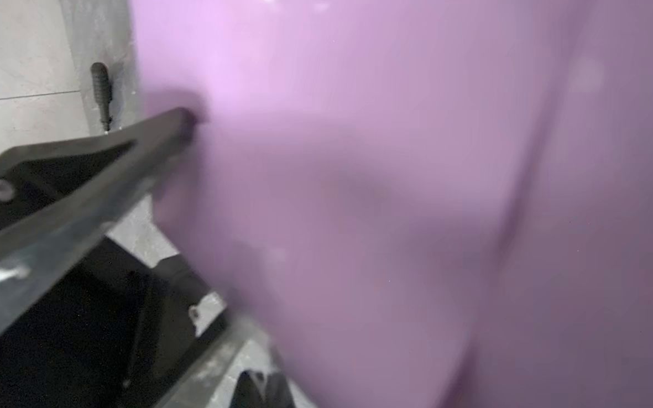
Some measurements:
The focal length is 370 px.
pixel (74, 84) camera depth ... 505 millimetres.
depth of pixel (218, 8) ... 62 millimetres.
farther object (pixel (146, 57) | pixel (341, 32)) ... Pixel (146, 57).
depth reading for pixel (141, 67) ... 93 millimetres.
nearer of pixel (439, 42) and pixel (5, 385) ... Pixel (439, 42).
